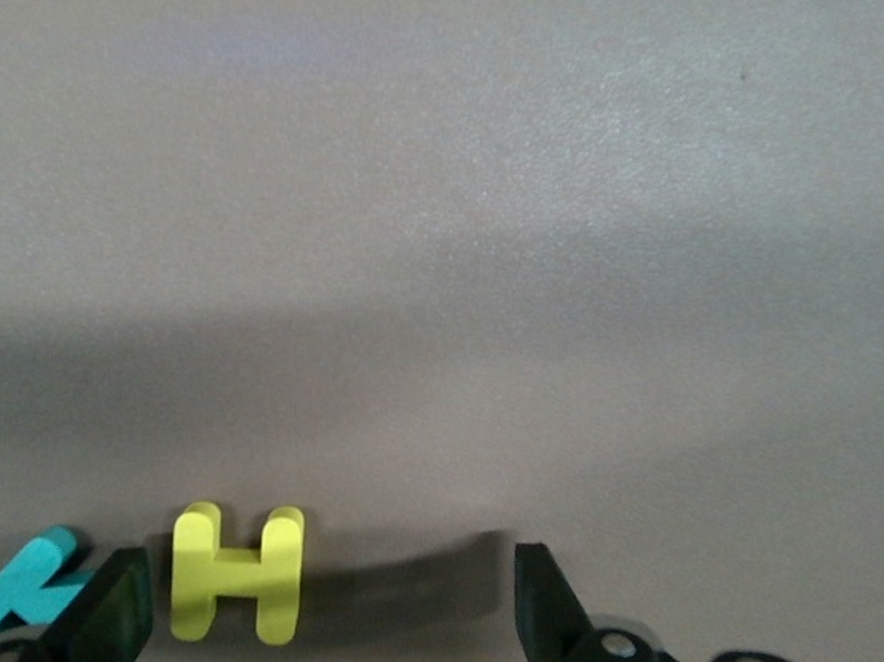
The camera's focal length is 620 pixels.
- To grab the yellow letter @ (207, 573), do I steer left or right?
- left
